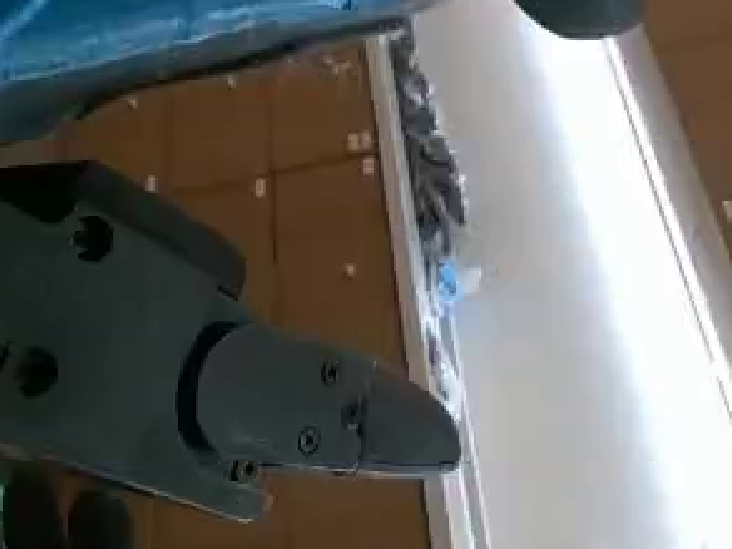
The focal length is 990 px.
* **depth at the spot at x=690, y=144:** 1.96 m.
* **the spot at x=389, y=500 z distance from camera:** 1.70 m.
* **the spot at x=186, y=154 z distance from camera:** 2.20 m.
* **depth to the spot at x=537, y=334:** 2.00 m.
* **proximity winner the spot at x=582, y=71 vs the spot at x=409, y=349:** The spot at x=409, y=349.
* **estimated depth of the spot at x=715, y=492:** 1.80 m.
